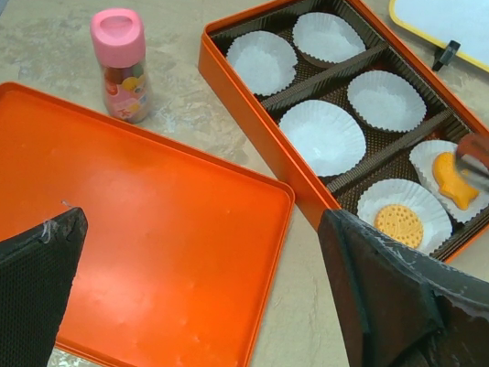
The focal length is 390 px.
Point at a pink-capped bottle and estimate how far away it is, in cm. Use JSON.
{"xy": [122, 65], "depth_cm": 32.8}
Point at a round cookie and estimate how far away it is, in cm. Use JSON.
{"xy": [398, 221], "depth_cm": 38.7}
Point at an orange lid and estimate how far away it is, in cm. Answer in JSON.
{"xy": [114, 193], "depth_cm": 37.2}
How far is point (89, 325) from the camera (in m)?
0.32
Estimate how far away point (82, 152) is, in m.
0.39
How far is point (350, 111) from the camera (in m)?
0.44
